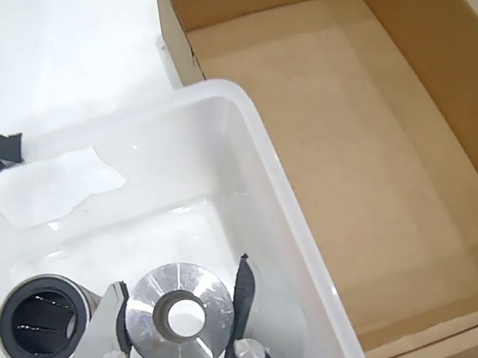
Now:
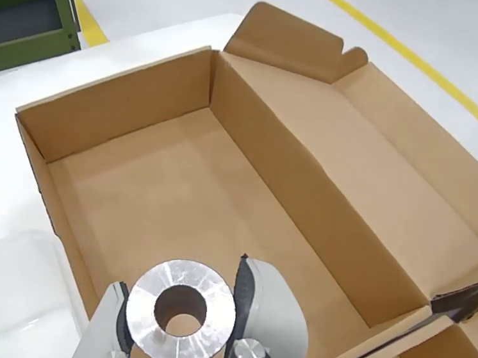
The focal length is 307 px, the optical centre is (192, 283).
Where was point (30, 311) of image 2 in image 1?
[159, 202]
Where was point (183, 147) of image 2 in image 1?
[330, 35]
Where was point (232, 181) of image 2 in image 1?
[388, 82]
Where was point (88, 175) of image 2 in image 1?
[217, 55]
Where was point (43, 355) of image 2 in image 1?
[170, 253]
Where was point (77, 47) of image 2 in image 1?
out of view
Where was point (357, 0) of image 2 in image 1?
out of view
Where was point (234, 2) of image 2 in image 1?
out of view
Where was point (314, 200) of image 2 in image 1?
out of view
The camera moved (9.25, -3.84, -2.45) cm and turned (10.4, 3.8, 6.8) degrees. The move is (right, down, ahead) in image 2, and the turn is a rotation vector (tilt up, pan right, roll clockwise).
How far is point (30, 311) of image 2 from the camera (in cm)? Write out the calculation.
Match in image 1: (159, 202)
Lens distortion: small
Corrected for the turn = (159, 202) rotated by (-10.4, -3.8, -6.8) degrees = (134, 264)
Shift in x = 134 - 30 = 104 px
Pixels from centre = 134 - 192 = -58 px
Depth = (focal length * move right - pixels from centre * move ahead) / shift = (307 * 9.25 - (-58) * (-2.45)) / 104 = (2839.75 - 142.1) / 104 = 2697.65 / 104 = 25.9 cm
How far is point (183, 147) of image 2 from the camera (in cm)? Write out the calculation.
Match in image 1: (330, 35)
Lens distortion: too large to triangulate
Depth by eye ~ 33.2 cm
